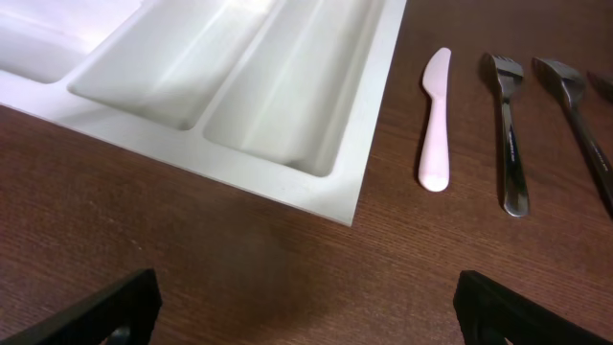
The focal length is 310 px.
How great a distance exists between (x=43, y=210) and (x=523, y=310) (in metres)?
0.234

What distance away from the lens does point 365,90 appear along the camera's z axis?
0.648 feet

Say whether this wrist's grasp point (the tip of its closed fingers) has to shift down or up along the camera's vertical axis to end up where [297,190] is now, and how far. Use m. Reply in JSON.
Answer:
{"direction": "up", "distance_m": 0.026}

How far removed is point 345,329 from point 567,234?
0.178 metres

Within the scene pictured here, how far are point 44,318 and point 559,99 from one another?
42.5 centimetres

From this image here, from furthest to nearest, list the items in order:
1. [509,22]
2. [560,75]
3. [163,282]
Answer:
1. [509,22]
2. [560,75]
3. [163,282]

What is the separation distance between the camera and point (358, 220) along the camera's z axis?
0.675 ft

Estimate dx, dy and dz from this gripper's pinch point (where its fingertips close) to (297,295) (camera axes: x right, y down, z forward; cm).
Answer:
(-0.3, 3.6, 8.2)

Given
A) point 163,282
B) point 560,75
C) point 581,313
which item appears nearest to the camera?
point 163,282

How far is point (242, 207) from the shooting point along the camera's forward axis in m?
0.200

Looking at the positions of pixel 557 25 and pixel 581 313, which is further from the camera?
pixel 557 25

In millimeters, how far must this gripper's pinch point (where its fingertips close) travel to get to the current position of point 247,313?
91

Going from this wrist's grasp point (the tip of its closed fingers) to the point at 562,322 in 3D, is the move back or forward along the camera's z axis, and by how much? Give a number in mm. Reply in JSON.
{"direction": "back", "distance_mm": 32}

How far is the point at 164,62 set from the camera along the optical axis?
0.243 meters

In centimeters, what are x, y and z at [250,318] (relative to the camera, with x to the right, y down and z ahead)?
(-2.9, 8.0, 16.8)

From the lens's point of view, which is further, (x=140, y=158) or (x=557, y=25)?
(x=557, y=25)

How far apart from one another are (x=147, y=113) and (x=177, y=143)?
0.289 feet

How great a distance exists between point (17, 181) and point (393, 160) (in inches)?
9.79

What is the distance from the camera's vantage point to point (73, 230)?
7.07 inches

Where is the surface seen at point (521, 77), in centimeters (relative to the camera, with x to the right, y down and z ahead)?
(20.2, -8.7, 28.6)

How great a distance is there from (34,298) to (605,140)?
0.436 metres

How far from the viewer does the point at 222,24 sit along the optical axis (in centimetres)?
28.8

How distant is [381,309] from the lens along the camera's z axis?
0.179 metres

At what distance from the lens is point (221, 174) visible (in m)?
0.153

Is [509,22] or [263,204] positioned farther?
[509,22]

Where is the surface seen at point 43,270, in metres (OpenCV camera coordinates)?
(-0.141, 0.054, 0.167)

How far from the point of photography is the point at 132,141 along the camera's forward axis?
158mm
